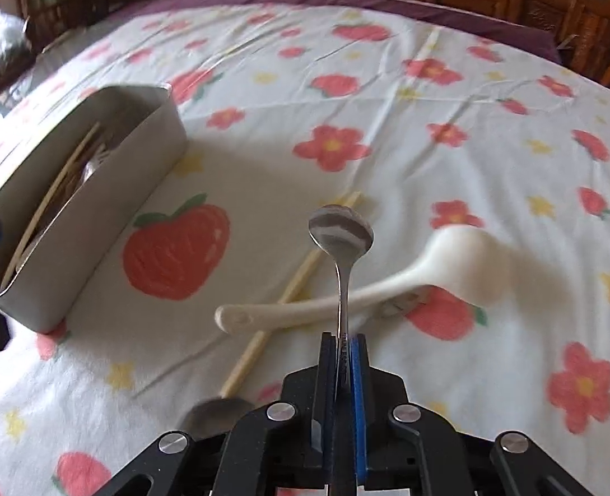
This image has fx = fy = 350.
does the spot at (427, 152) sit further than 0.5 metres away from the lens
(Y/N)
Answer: N
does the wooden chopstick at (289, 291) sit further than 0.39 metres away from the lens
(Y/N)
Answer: N
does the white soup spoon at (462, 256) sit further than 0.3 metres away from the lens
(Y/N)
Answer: N
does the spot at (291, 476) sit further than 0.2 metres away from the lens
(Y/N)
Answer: N
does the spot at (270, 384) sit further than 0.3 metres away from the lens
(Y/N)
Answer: N
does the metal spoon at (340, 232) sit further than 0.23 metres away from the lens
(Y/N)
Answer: N
